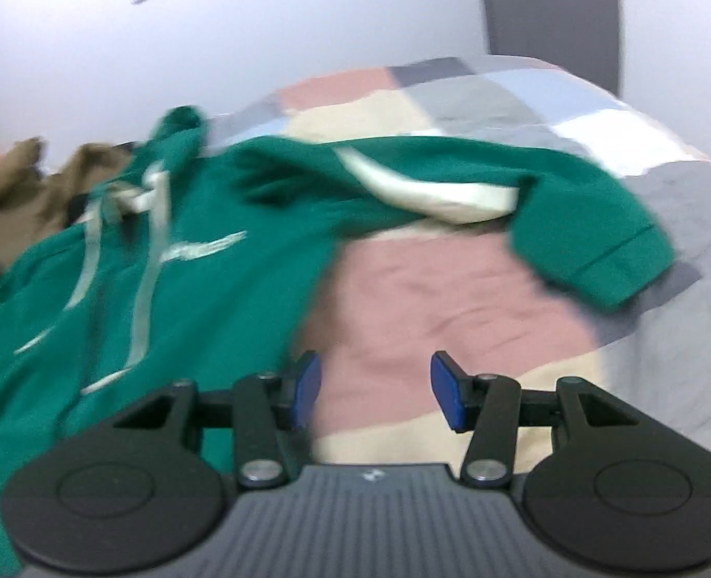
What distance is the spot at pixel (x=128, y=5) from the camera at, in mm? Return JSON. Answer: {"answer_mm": 1146}
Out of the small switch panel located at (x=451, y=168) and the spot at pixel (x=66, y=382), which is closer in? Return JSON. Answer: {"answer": null}
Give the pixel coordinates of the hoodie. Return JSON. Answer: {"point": [173, 279]}
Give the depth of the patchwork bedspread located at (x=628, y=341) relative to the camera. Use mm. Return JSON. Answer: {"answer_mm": 209}
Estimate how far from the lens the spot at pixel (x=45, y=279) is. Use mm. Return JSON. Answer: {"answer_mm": 402}
